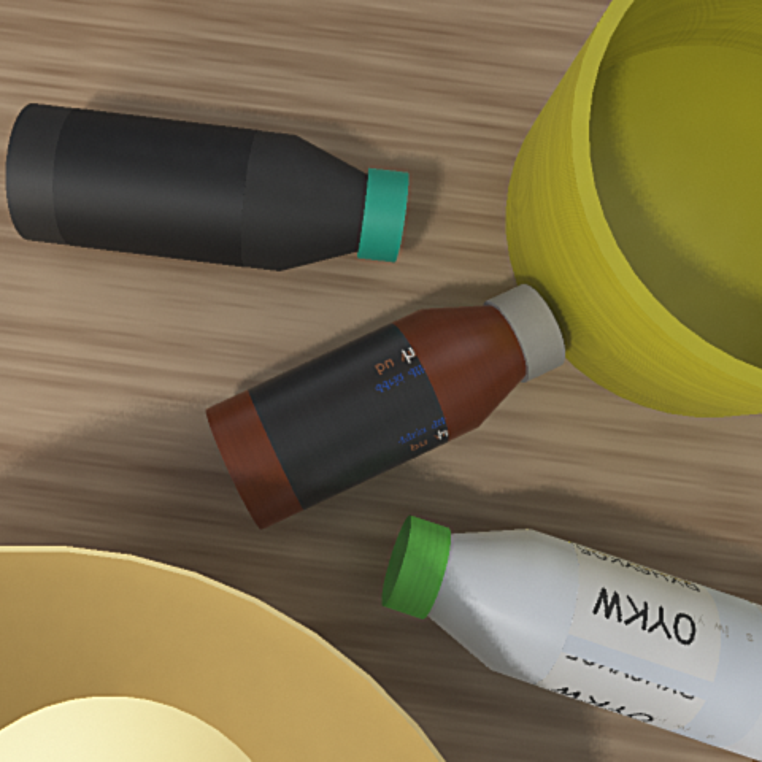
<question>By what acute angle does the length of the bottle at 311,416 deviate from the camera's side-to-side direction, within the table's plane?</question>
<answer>26°.</answer>
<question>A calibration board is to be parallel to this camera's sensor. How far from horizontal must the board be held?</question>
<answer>8°.</answer>
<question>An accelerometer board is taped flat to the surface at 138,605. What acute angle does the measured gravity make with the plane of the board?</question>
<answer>34°.</answer>
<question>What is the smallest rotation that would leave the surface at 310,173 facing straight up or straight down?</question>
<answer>25°.</answer>
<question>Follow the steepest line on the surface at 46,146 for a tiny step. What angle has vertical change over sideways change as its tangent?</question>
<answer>4°.</answer>
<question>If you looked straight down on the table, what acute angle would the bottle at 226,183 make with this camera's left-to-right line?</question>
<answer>7°.</answer>
